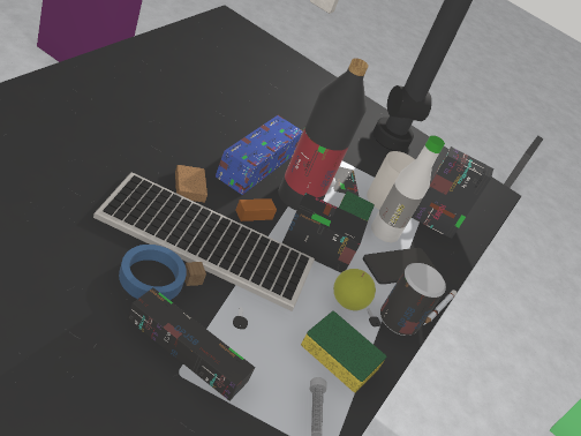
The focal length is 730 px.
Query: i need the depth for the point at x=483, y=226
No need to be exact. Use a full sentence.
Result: In this image, the depth of the point at x=483, y=226 is roughly 5 feet.
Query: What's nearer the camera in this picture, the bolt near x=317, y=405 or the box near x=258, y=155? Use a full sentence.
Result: The nearer to the camera, of the bolt near x=317, y=405 and the box near x=258, y=155, is the bolt.
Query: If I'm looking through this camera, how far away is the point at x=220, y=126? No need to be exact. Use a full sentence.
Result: The distance from the camera to the point at x=220, y=126 is 5 feet.
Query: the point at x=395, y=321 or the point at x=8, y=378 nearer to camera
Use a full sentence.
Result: From the camera's viewpoint, the closer of the point at x=395, y=321 and the point at x=8, y=378 is the point at x=8, y=378.
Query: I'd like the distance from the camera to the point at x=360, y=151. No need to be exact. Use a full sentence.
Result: The point at x=360, y=151 is at a depth of 5 feet.
